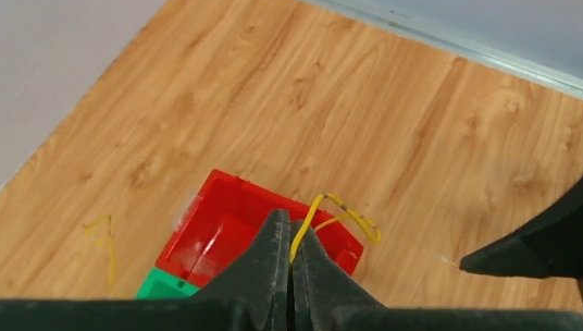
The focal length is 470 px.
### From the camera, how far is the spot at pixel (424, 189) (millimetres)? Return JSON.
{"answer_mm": 571}

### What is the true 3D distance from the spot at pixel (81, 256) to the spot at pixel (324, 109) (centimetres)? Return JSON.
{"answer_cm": 35.5}

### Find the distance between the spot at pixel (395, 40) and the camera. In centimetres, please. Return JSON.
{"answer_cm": 68.4}

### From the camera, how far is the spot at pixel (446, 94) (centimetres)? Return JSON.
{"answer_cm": 63.7}

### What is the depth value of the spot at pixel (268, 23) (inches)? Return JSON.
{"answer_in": 28.0}

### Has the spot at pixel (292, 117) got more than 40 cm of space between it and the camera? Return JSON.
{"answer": true}

